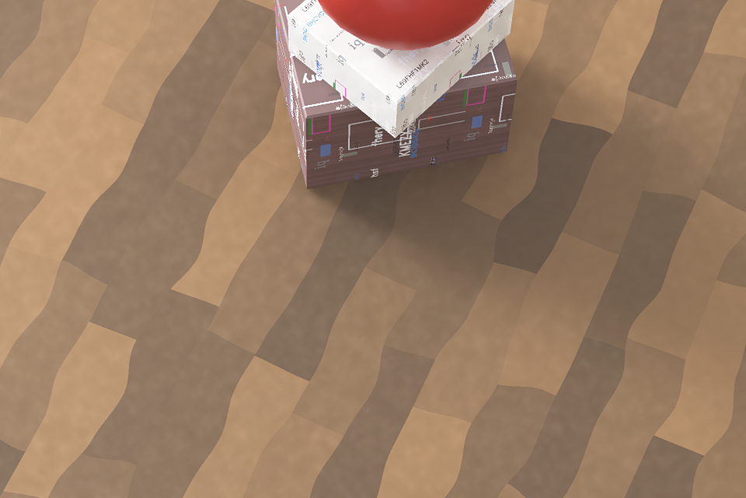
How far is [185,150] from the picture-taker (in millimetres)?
887

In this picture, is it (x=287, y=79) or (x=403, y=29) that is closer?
(x=403, y=29)

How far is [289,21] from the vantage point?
0.821 meters

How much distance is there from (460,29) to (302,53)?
0.080 meters

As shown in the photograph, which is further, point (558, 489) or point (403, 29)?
point (558, 489)

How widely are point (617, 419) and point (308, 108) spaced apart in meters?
0.174

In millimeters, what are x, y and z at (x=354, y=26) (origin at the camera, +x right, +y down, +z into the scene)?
(-7, -82, 777)

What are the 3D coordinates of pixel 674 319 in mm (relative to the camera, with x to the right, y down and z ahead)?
(123, 29, 855)

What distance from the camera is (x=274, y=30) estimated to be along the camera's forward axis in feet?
3.004

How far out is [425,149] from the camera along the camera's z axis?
34.29 inches

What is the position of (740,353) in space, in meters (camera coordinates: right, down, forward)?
(0.149, 0.042, 0.848)

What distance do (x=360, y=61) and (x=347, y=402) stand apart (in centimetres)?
13.6

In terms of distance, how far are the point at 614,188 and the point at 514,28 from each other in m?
0.089

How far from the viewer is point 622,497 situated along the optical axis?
0.819m

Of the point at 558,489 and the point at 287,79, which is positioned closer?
the point at 558,489

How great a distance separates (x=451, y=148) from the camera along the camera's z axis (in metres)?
0.876

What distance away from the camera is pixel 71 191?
2.876 feet

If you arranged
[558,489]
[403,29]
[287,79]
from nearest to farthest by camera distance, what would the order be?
1. [403,29]
2. [558,489]
3. [287,79]

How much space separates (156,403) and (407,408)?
10.0 cm

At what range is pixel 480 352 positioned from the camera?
846 mm

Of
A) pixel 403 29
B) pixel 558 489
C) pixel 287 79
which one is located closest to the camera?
pixel 403 29

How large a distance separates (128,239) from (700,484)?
253 millimetres

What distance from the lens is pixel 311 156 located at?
0.855 m
